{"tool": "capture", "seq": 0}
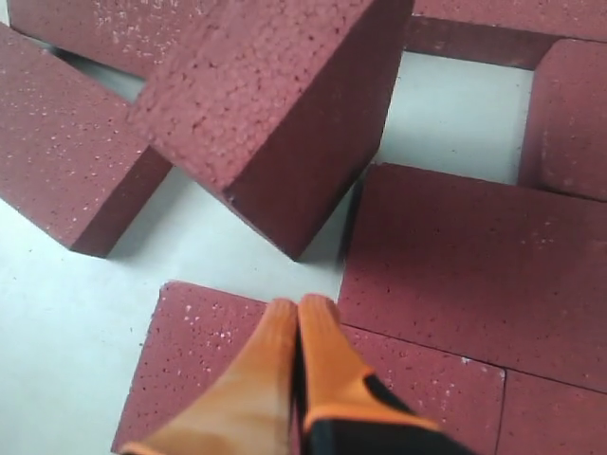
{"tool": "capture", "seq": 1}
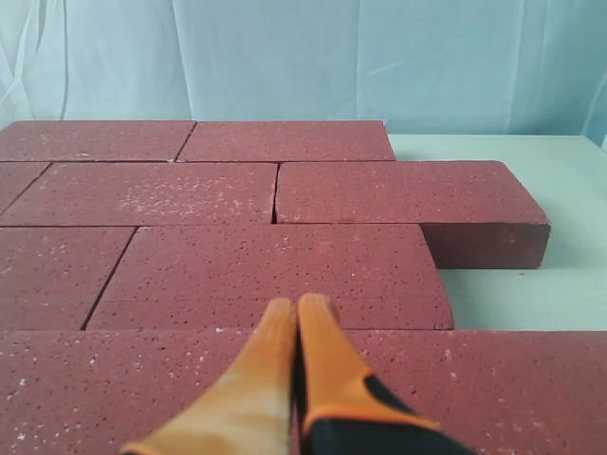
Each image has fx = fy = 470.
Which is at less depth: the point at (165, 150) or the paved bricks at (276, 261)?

The paved bricks at (276, 261), by the look of it.

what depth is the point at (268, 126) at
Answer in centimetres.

About 58.2 centimeters from the camera.

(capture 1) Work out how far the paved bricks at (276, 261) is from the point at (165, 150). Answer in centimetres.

24.0 centimeters

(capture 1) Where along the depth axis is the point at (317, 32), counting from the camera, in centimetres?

Close to 63.7 centimeters.

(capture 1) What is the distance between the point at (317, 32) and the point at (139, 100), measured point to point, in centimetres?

About 28.5 centimeters apart.

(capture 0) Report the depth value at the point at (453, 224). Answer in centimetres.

Looks like 32.1 centimeters.

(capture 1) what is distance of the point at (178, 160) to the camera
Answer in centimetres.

It's 50.2 centimeters away.

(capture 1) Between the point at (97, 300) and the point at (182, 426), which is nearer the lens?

The point at (182, 426) is closer to the camera.

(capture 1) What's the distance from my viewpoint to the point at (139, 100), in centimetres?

70.9 centimeters.

